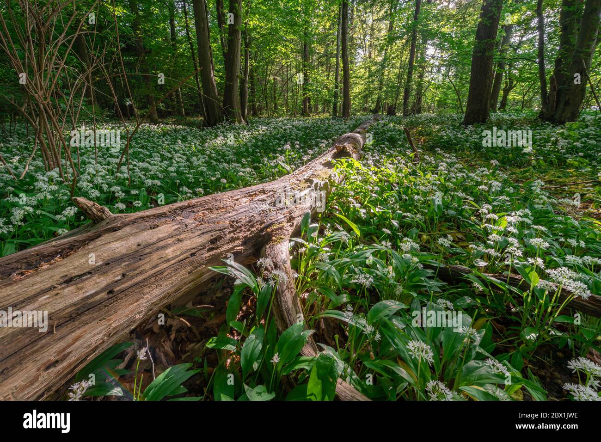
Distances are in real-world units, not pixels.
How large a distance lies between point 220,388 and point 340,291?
3.72 feet

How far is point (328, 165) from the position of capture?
481 centimetres

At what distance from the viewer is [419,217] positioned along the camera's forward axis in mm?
3311

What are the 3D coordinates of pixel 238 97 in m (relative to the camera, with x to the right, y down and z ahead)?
(-2.89, -5.78, 11.79)

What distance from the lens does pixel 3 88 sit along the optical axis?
17.3ft

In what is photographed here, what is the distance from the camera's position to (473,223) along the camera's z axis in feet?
10.2

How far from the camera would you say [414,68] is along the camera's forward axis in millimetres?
15141

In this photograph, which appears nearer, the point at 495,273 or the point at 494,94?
the point at 495,273

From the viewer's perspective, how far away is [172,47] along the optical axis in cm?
1223

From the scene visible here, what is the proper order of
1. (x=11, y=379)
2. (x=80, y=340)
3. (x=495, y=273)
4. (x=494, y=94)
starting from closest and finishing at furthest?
1. (x=11, y=379)
2. (x=80, y=340)
3. (x=495, y=273)
4. (x=494, y=94)

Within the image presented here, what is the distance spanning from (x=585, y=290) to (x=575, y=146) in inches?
250

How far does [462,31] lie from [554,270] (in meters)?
15.2

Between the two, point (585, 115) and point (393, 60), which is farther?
point (393, 60)

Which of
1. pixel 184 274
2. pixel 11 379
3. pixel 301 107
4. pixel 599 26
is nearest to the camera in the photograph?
pixel 11 379

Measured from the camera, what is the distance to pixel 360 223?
131 inches

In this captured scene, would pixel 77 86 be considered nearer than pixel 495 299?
No

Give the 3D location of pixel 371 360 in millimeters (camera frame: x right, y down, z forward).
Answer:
(418, 830, 1491)

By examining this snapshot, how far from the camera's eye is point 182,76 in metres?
12.9

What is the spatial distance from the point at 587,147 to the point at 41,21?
10.1m

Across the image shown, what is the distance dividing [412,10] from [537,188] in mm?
20558

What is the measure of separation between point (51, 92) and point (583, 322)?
6.17 metres

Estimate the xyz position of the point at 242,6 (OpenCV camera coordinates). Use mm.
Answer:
(-2539, -9302, 10914)

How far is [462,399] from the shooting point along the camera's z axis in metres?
1.23
